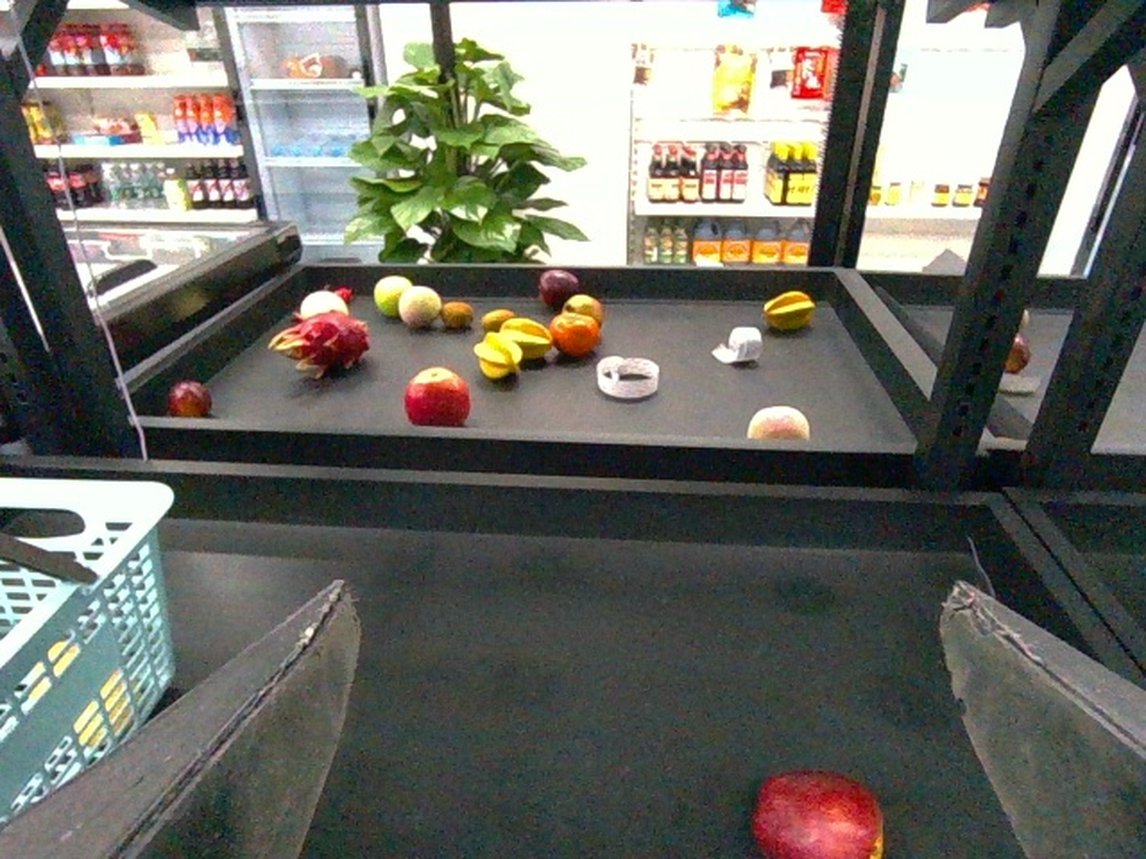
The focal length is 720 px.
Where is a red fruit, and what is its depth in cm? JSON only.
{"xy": [324, 340], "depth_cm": 118.7}
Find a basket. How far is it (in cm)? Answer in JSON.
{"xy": [85, 648], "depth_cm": 51.1}
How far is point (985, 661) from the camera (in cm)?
8.9
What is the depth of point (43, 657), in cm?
47.2
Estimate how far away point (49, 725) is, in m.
0.482
